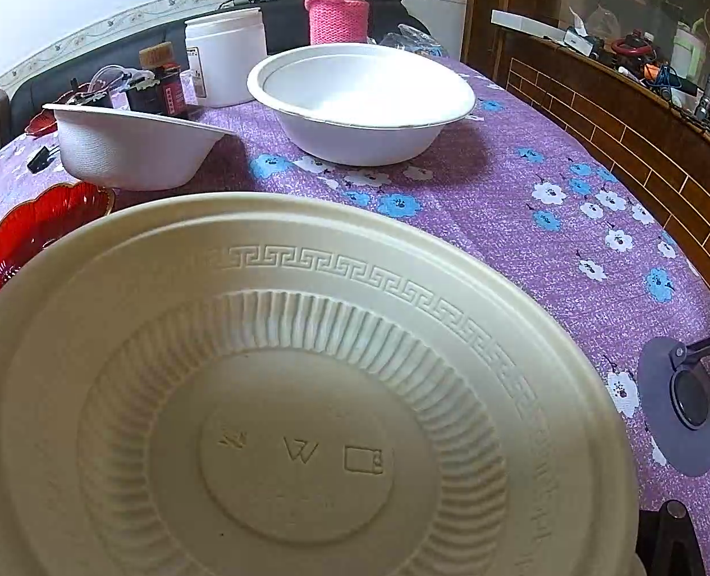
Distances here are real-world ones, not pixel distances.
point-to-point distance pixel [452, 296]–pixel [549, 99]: 109.5 centimetres
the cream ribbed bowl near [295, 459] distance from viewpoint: 9.2 centimetres
